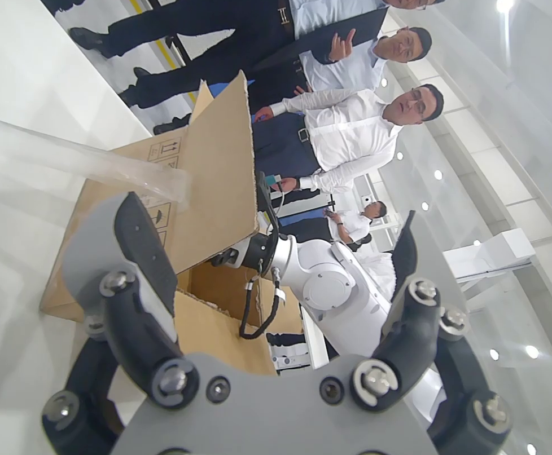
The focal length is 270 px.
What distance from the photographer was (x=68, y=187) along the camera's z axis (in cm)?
34.8

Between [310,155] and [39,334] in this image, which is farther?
[310,155]

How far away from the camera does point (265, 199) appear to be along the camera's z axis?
0.349 m

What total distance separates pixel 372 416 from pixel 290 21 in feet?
4.634

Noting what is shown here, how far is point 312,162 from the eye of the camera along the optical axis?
1.398 m

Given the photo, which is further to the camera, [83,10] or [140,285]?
[83,10]

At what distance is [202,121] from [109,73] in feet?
5.051

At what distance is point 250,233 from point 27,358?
0.276 m

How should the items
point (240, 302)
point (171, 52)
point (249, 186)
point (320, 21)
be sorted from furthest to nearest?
point (171, 52) > point (320, 21) > point (240, 302) > point (249, 186)

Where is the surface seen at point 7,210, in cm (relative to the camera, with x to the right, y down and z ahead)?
(-28.9, -1.7, 27.1)

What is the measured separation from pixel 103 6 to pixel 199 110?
175.3 centimetres

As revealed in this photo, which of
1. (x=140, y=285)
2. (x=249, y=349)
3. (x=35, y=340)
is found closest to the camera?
(x=140, y=285)

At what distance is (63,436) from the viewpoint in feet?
0.197

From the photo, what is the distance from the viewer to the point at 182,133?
365 mm

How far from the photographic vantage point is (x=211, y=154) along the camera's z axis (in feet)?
0.966

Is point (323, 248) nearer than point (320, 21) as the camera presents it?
Yes

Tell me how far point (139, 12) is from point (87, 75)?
1968mm

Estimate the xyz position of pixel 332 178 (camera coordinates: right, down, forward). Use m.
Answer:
(0.313, -0.270, 1.467)

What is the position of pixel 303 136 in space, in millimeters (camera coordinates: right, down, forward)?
(140, -463, 1330)

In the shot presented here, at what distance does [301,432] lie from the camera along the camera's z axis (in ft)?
0.179

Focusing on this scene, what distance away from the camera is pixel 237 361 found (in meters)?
0.337

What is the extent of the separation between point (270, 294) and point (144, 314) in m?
0.511

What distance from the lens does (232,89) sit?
0.313 m
